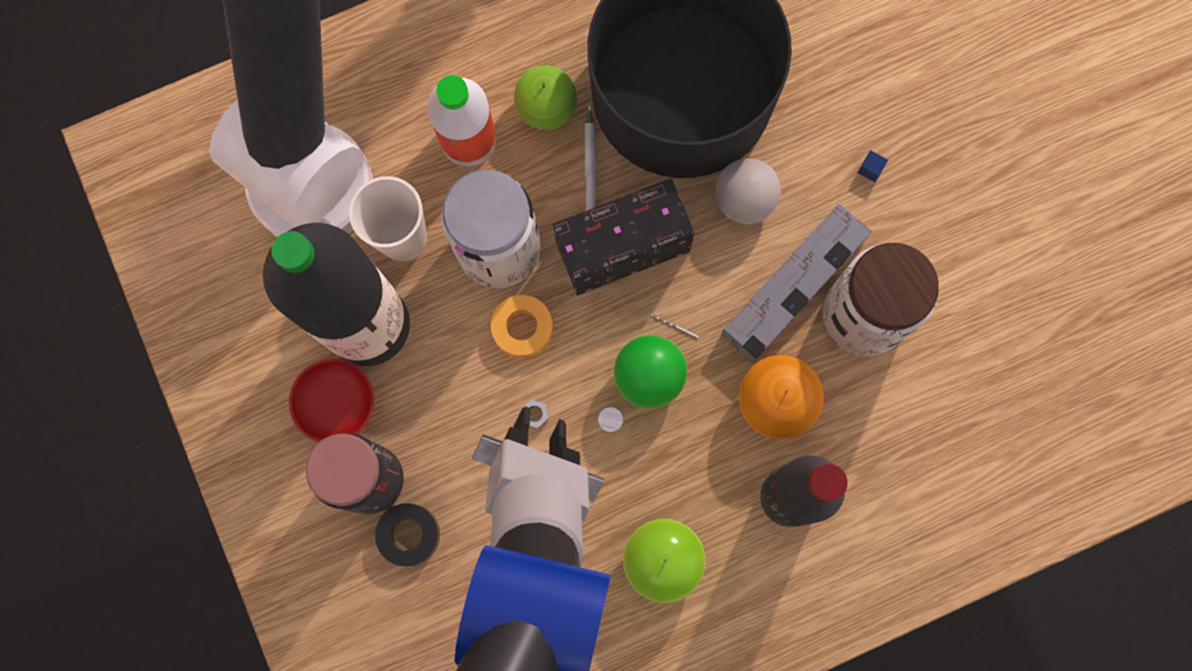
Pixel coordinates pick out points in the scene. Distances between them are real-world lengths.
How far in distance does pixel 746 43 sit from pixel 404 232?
0.416 meters

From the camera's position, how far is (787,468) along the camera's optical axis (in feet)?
3.628

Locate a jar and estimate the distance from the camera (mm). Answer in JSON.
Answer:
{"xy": [880, 299], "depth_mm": 1133}

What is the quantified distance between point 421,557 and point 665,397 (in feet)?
0.943

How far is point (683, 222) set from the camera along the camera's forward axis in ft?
3.989

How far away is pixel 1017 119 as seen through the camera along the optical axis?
131.2cm

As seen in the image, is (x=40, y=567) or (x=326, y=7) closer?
(x=40, y=567)

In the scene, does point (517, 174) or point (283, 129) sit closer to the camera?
point (283, 129)

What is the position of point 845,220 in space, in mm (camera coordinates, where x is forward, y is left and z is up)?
(1258, -254, 116)

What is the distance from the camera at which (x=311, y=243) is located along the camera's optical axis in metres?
0.992

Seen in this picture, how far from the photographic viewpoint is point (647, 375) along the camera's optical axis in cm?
119.6

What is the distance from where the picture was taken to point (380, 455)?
113.9 centimetres

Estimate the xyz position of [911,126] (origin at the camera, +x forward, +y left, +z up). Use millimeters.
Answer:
(1313, -334, 221)

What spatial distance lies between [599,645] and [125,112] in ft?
2.465

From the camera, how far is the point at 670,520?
1195 millimetres

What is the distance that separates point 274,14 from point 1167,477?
3.126ft

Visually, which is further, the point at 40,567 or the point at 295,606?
the point at 40,567

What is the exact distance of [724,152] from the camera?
124.2 cm

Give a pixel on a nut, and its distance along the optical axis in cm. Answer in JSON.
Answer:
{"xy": [544, 415], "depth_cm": 124.9}
